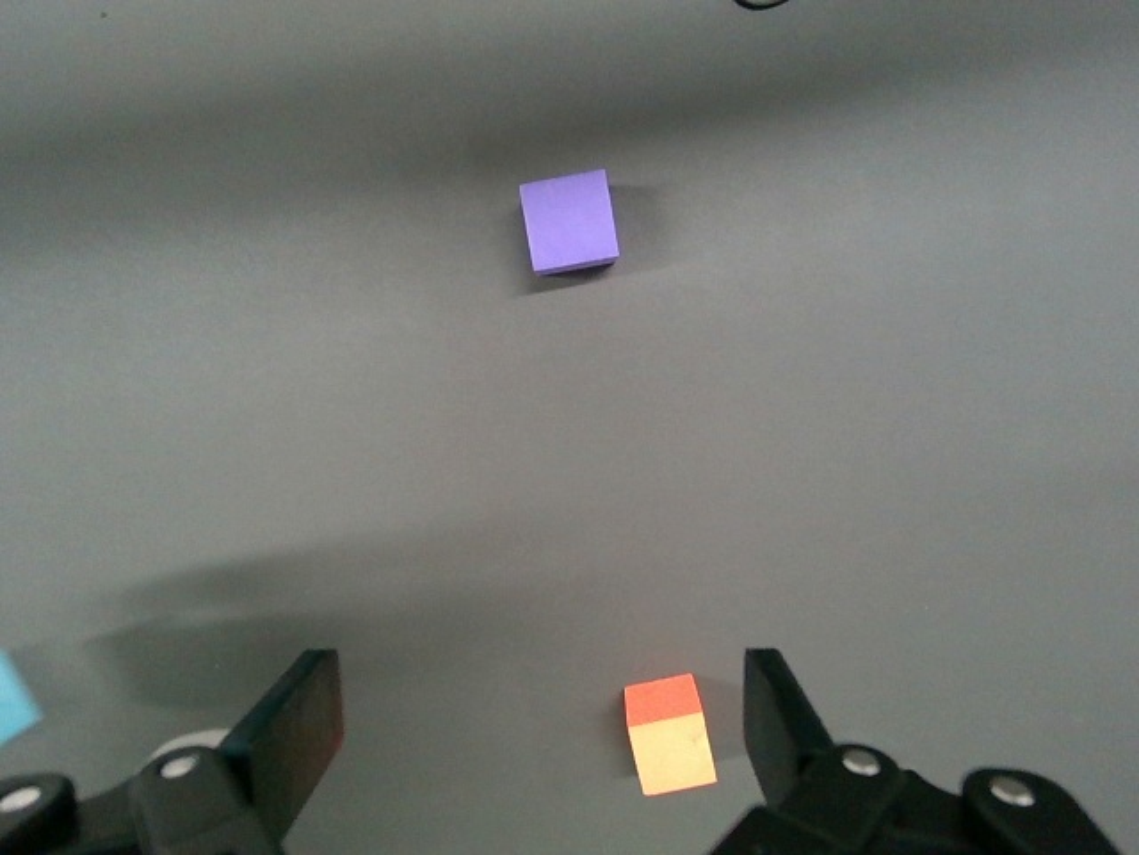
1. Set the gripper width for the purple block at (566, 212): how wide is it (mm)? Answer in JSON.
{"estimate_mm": 59}
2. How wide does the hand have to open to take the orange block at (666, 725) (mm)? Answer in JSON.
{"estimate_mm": 60}
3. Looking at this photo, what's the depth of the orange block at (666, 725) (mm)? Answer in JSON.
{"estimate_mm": 538}
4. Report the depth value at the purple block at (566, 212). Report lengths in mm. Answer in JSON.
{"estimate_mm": 474}
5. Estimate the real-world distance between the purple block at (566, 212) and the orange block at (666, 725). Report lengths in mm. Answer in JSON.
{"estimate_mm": 394}
